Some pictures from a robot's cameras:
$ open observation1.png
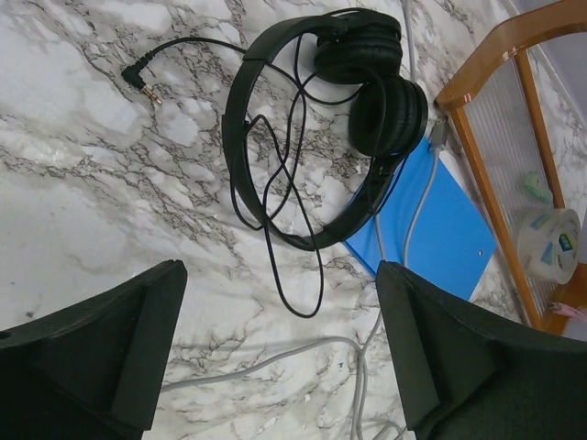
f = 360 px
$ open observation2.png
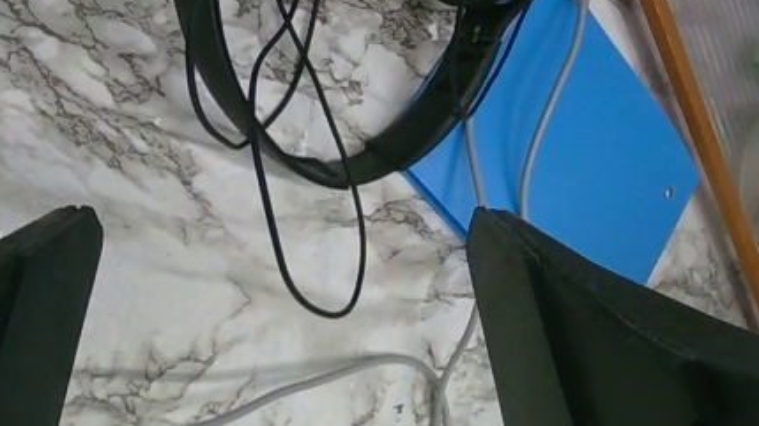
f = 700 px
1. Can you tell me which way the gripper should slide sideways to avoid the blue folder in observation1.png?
Left.
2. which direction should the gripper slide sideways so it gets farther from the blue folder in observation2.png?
Left.
